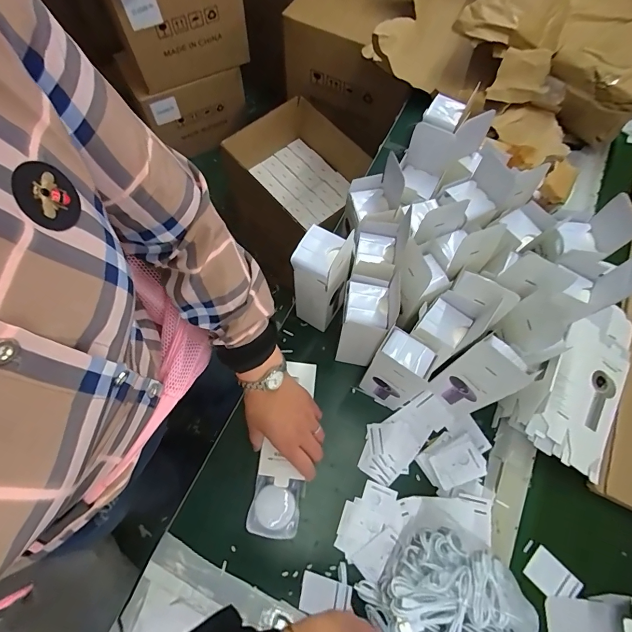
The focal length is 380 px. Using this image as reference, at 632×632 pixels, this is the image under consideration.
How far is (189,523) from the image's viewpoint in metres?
0.571

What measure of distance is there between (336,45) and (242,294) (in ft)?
3.164

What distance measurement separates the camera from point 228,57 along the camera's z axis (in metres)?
1.419

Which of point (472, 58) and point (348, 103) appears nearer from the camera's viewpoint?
point (472, 58)

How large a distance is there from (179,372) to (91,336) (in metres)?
0.223

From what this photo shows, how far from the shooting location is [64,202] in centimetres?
19.2

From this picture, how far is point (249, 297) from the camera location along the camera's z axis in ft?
1.328

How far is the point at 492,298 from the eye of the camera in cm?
47.8

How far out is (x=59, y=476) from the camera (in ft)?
0.643

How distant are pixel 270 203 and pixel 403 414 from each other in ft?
2.281

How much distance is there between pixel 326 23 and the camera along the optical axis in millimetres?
1045

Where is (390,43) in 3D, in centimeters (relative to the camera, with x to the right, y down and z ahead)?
(19.1, -69.9, 95.7)

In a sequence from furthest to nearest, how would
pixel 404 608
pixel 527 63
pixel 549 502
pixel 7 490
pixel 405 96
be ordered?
pixel 405 96, pixel 527 63, pixel 549 502, pixel 404 608, pixel 7 490

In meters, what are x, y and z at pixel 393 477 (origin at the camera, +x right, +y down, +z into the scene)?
(0.115, 0.240, 0.592)

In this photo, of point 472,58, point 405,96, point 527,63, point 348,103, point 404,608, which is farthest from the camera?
point 348,103

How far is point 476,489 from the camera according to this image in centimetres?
58.6

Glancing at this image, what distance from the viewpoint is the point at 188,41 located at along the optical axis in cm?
133.1

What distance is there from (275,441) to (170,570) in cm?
24.7

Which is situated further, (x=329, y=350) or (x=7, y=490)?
(x=329, y=350)

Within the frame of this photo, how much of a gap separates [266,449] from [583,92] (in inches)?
34.41

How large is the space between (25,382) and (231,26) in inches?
63.59

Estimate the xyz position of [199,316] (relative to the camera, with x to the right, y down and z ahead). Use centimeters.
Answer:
(-12.7, 0.0, 40.9)
